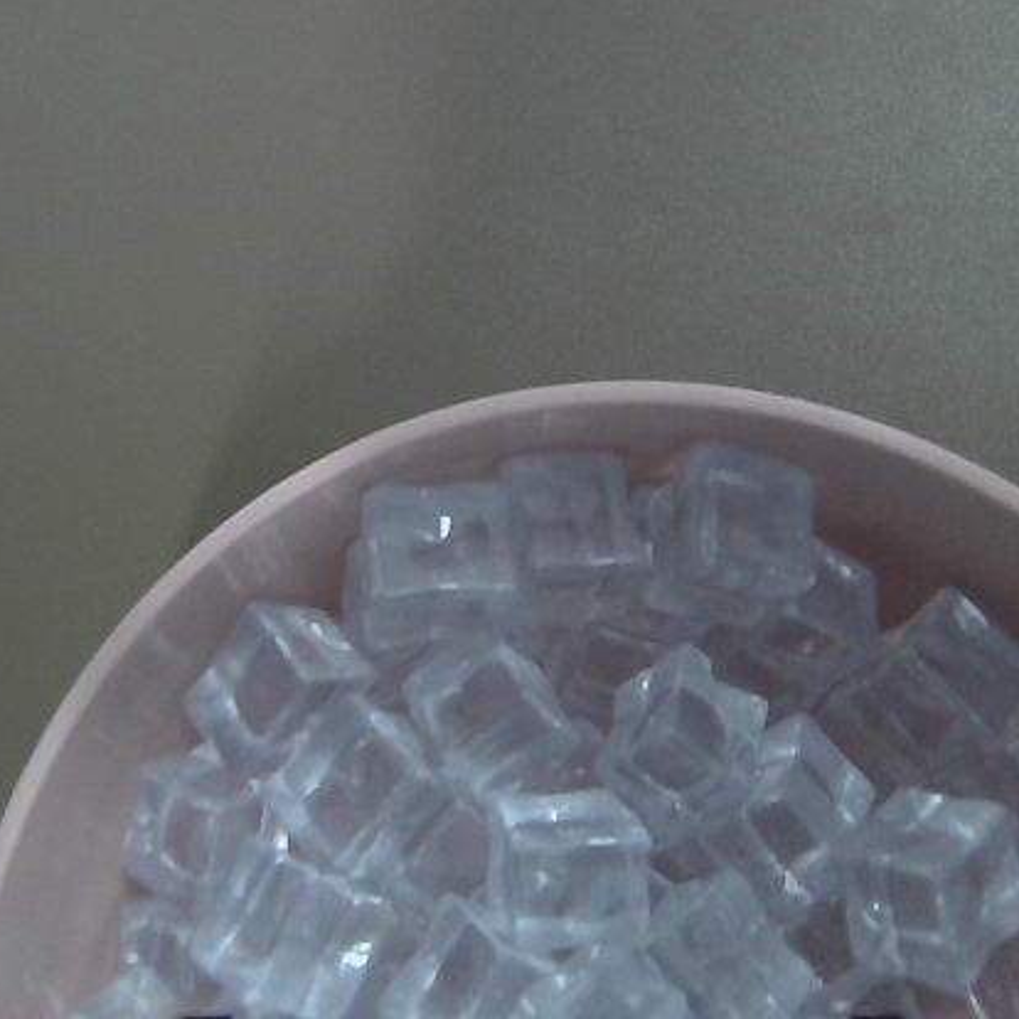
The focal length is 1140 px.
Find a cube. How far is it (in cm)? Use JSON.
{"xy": [289, 660], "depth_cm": 19.8}
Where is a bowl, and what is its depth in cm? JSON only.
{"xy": [934, 520], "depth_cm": 17.7}
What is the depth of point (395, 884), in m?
0.199
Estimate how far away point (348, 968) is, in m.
0.195
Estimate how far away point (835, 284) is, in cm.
27.5
